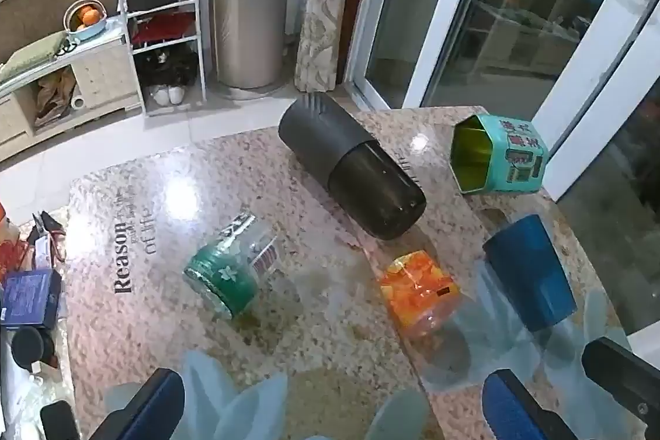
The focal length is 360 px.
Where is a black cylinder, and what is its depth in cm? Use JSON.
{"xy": [329, 141], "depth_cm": 34.5}
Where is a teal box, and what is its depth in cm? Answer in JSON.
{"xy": [497, 154], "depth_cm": 35.4}
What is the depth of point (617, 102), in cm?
53.4
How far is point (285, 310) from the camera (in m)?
0.331
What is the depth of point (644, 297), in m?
0.746
